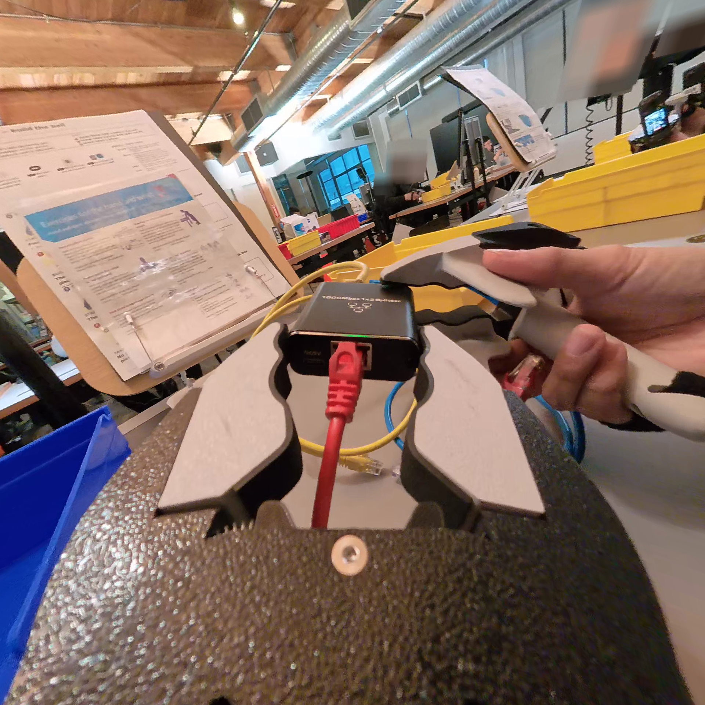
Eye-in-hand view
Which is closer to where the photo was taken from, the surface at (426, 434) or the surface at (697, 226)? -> The closer one is the surface at (426, 434).
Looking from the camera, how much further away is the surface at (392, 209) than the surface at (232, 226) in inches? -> Roughly 128.8 in farther from the camera.
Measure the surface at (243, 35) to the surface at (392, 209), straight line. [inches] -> Around 122.6 in, point to point.
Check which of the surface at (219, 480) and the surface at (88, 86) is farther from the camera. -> My answer is the surface at (88, 86).
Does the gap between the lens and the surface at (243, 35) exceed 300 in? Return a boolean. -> False
